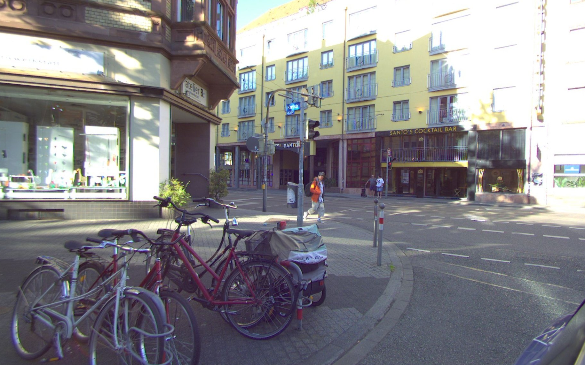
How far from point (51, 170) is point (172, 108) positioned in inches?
140

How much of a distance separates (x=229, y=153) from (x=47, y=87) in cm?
3429

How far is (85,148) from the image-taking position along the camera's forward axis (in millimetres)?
8714

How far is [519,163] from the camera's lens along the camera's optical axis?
70.1ft

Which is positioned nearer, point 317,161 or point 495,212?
point 495,212

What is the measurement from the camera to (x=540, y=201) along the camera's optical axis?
2062cm

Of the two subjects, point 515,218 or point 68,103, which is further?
point 515,218

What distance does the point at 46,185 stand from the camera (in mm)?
8357

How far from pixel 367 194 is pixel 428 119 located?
7.35 m

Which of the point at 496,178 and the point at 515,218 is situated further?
the point at 496,178

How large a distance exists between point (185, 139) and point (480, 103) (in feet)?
67.4

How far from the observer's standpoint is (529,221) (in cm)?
1076

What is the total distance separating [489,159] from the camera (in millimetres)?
22373

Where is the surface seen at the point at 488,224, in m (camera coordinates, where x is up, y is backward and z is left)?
(-1.26, -9.84, -6.02)

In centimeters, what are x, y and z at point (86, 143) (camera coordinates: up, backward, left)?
(104, -867, 569)

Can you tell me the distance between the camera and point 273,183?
37568mm

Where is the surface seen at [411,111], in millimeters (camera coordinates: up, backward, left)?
(5459, -25356, -9436)

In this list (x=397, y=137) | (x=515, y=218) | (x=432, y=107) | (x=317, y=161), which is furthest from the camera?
(x=317, y=161)

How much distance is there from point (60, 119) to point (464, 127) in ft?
79.4

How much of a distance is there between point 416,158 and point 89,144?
2271cm

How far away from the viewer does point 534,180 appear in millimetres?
20841

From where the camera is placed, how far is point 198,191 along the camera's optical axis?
39.9ft

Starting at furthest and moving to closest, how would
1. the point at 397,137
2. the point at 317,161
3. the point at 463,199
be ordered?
1. the point at 317,161
2. the point at 397,137
3. the point at 463,199
